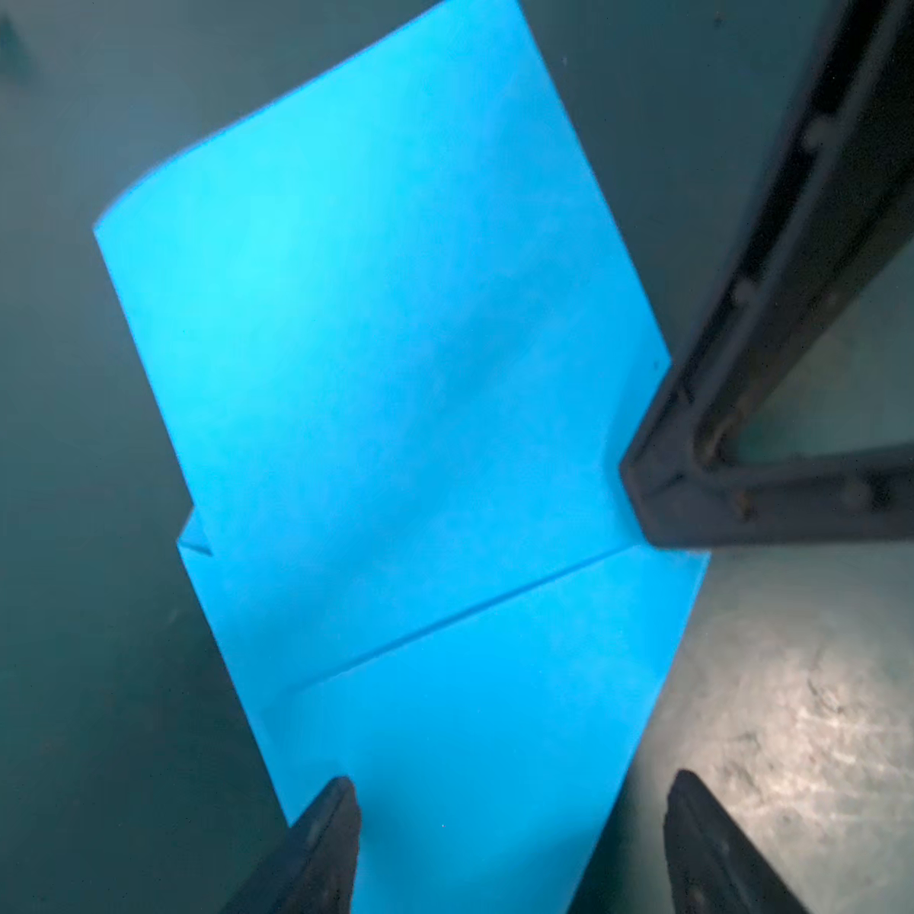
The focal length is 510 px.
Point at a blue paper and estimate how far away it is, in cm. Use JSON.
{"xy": [399, 340], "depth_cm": 12.4}
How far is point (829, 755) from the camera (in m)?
0.111
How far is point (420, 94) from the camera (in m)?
0.128
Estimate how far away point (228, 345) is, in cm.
13.0
